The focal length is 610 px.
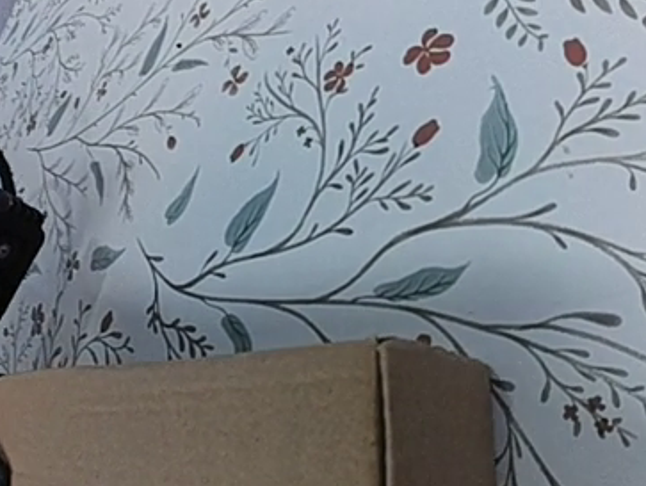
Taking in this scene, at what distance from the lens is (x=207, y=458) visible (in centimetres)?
12.1

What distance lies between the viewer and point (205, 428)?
0.405 ft

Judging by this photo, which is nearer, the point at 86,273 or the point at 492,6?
the point at 492,6

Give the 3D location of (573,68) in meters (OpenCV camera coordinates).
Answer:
(0.066, -0.048, 0.149)

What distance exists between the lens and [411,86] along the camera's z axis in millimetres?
183

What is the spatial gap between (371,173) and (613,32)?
8.2 cm

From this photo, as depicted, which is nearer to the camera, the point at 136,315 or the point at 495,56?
the point at 495,56

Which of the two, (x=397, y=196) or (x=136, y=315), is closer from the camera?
(x=397, y=196)

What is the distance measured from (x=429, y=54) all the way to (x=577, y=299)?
91mm

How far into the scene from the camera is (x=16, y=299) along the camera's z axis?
34.2cm

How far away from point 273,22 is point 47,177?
196 mm

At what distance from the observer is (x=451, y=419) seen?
0.387 ft

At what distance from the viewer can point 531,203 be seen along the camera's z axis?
0.483ft

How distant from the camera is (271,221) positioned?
0.679 feet

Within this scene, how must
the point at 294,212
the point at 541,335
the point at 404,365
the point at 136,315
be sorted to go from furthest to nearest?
the point at 136,315
the point at 294,212
the point at 541,335
the point at 404,365

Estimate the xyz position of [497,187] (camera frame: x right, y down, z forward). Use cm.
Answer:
(4.5, -1.5, 15.4)

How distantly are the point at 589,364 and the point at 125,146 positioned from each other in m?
0.241

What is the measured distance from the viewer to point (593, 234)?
13.4 cm

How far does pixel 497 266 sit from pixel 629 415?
0.050m

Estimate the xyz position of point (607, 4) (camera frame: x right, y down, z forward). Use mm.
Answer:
(76, -68, 146)

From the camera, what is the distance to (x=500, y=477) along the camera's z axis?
13.3 centimetres

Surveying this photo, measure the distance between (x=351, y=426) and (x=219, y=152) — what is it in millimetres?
157

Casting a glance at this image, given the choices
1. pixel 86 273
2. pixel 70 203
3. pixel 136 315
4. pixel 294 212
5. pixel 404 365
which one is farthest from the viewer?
pixel 70 203
